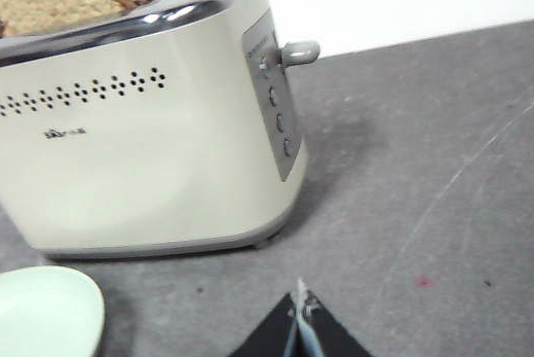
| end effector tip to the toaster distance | 0.220 m |
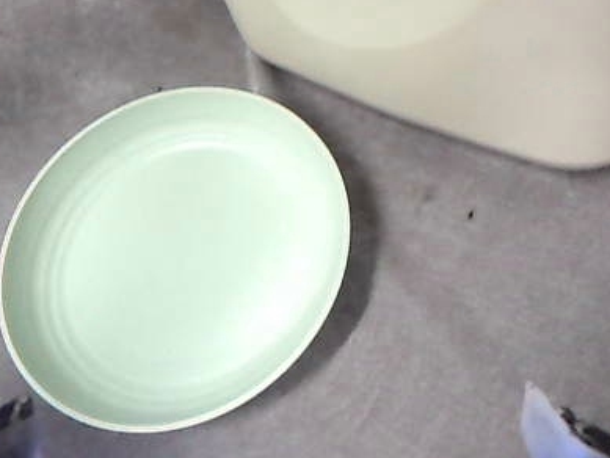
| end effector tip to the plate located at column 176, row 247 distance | 0.271 m |
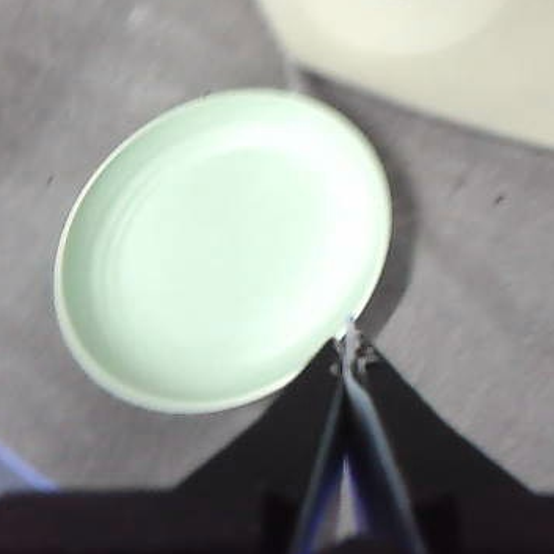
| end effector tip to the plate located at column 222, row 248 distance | 0.292 m |
